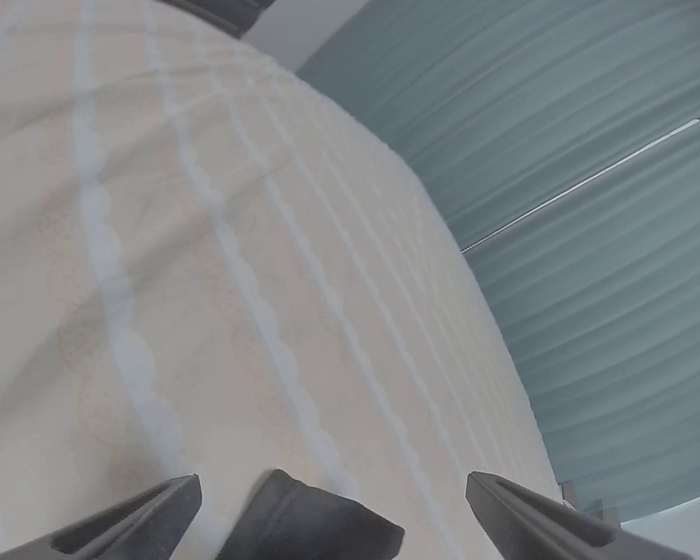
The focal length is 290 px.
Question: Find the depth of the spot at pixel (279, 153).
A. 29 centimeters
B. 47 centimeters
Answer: A.

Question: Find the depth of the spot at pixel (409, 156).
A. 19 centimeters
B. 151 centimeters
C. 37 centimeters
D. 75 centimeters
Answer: B.

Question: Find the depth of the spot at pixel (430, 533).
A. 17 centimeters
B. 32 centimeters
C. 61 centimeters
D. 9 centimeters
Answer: A.

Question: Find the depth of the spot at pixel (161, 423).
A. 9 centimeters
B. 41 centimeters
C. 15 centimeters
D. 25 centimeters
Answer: A.

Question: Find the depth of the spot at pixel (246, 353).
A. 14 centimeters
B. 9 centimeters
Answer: A.

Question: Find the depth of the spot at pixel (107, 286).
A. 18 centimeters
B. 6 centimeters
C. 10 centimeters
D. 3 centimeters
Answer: C.

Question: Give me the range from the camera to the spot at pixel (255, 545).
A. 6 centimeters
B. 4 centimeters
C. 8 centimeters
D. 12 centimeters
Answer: C.

